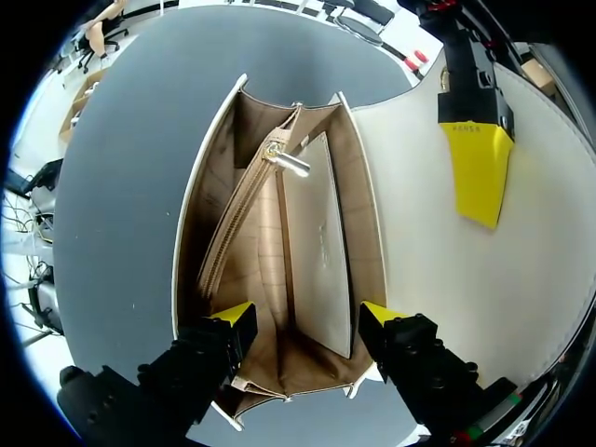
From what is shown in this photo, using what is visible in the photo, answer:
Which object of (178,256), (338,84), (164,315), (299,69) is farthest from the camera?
(338,84)

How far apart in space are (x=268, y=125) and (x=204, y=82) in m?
0.195

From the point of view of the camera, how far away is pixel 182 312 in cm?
7.1

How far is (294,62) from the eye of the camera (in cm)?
23.4

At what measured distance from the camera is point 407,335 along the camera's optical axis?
2.58 inches

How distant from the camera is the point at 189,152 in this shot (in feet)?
0.544

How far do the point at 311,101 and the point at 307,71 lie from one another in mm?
75

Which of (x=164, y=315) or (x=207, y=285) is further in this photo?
(x=164, y=315)

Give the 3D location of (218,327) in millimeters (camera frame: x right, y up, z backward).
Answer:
(-38, -40, -69)

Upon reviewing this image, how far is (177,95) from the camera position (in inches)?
6.22

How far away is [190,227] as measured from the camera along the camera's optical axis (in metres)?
0.076

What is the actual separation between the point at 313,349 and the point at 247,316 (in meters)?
0.076

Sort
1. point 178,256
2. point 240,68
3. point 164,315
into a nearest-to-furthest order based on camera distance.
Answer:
point 178,256, point 164,315, point 240,68

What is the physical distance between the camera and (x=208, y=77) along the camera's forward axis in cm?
17.5

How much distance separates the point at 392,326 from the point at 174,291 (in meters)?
0.096

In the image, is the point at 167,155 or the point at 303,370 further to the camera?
the point at 167,155

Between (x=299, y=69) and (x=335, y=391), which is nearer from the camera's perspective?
(x=335, y=391)

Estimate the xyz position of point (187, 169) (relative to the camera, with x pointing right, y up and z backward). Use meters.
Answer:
(-0.123, 0.062, -0.164)

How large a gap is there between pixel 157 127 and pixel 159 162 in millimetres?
49

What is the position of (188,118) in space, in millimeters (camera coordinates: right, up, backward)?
(-137, 128, -165)

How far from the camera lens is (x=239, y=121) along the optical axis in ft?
0.299

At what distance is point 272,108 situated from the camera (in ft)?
0.274

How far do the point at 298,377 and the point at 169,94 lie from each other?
1.054ft
